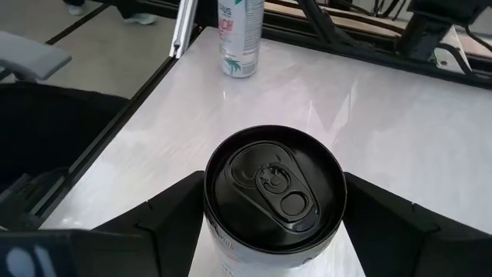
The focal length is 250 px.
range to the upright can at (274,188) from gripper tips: 1.4 centimeters
